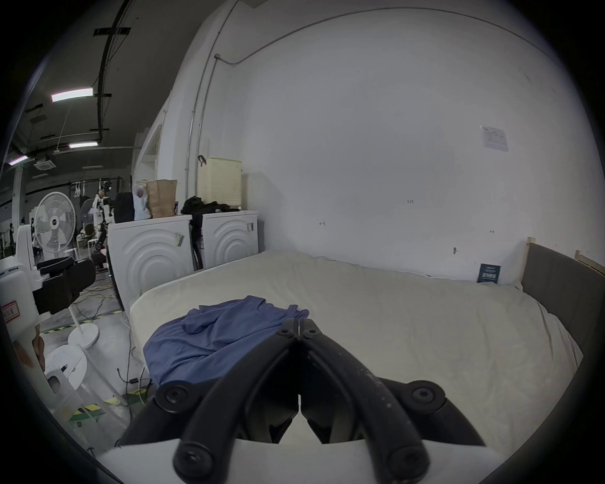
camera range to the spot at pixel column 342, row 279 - 91 cm.
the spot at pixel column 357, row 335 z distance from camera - 48 cm.
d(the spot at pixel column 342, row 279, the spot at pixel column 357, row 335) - 44 cm.
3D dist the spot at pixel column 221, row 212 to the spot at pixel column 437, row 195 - 151 cm.
